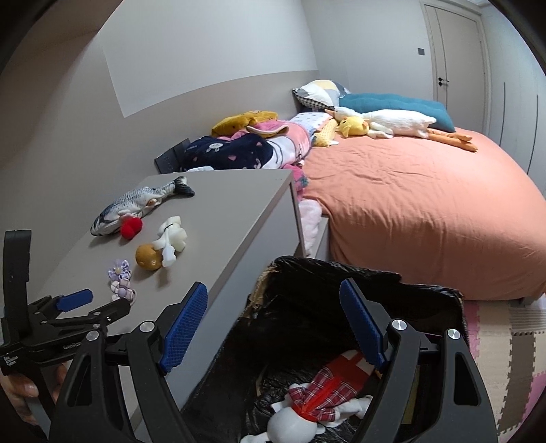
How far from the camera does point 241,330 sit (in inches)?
10.87

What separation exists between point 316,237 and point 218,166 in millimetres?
377

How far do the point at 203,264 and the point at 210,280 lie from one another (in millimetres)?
28

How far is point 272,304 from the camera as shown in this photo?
1.088 ft

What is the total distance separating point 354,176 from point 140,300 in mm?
877

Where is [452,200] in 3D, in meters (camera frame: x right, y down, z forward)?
(0.731, -0.119, 0.617)

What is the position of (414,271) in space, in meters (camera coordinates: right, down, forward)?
(0.559, 0.166, 0.682)

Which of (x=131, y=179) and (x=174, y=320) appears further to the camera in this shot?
(x=131, y=179)

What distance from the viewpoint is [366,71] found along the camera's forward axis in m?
1.854

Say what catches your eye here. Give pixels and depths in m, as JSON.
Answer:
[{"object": "orange cover", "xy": [427, 211], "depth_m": 0.617}, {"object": "black bag", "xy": [427, 296], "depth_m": 0.226}]

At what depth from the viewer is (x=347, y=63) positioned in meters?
1.878

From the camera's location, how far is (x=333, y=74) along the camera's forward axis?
6.705 ft

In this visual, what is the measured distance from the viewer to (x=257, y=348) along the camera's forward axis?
0.313 m

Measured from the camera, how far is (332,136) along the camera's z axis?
3.982 ft

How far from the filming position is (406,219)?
2.097 feet

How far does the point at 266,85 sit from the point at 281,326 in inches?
52.84

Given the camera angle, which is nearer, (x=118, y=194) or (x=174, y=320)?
(x=174, y=320)

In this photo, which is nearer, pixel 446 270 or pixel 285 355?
pixel 285 355
